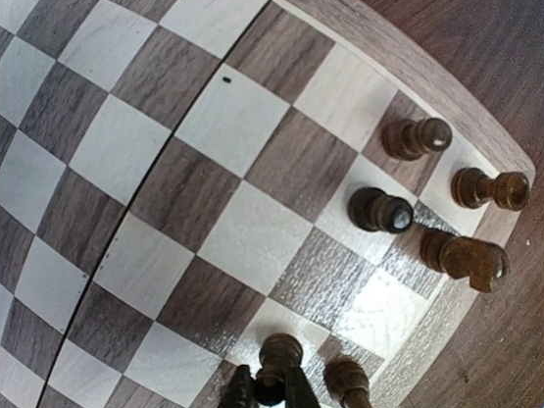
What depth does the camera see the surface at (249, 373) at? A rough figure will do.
9 centimeters
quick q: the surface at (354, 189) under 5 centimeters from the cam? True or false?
false
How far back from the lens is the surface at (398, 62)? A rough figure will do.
11 centimeters
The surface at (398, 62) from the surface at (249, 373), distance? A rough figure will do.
12 centimeters
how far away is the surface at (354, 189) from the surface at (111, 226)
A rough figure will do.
9 centimeters
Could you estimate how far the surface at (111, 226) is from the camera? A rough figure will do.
11 centimeters
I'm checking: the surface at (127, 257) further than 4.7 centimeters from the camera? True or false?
true
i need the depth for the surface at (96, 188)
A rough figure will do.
11 centimeters
